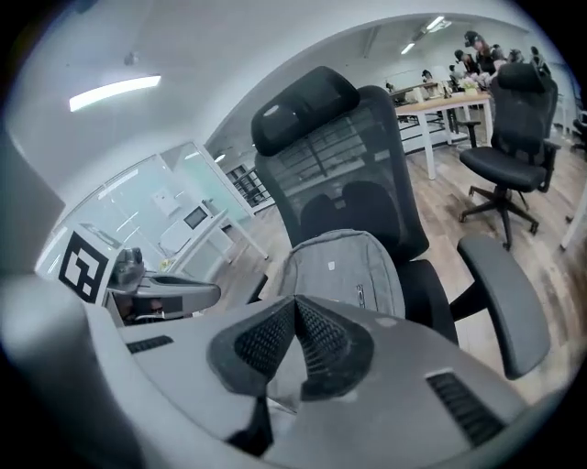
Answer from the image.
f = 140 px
Checking: how far is the black office chair at (354, 152) from my camera right now? Answer in a sentence. It may not be in the frame, in which case answer "none".
The estimated depth of the black office chair at (354, 152) from the camera is 1.2 feet.
Is there a headrest in view? Yes or no?
Yes.
How far is the spot at (185, 155) from where the picture was taken? Answer in a sentence.
The depth at the spot at (185, 155) is 8.2 feet.
